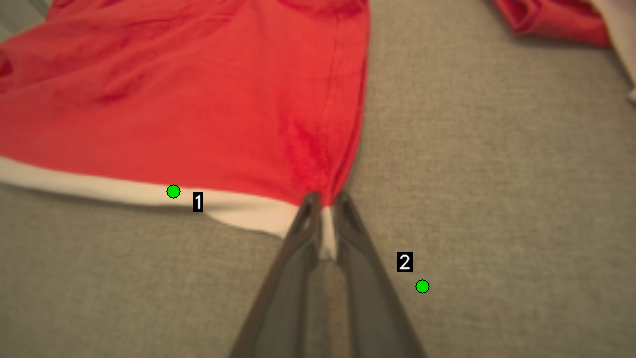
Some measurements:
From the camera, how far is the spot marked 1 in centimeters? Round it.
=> 11 centimetres
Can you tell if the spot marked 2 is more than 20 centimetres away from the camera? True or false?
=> False
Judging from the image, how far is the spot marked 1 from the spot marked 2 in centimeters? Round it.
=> 10 centimetres
